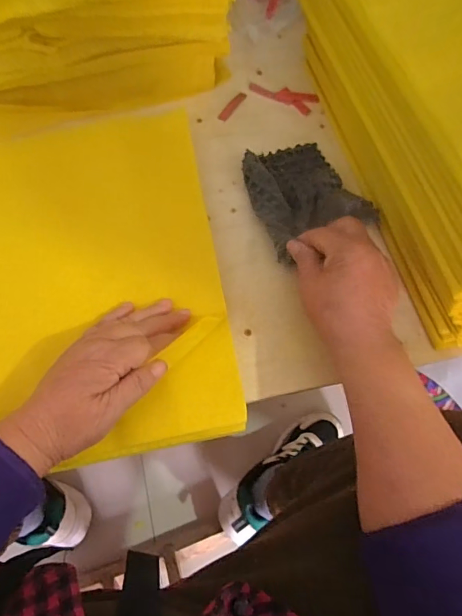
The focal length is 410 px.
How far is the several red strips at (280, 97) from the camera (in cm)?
47.2
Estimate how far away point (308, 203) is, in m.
0.393
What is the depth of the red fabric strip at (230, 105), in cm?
46.9
